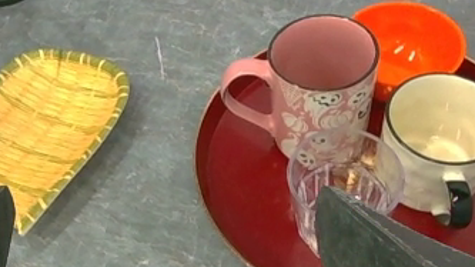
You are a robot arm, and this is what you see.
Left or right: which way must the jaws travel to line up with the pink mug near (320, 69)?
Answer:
right
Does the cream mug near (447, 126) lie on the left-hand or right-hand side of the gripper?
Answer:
right
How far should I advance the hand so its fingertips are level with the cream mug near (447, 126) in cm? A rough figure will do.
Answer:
22 centimetres
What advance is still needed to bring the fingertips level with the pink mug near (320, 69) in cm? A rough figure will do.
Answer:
25 centimetres
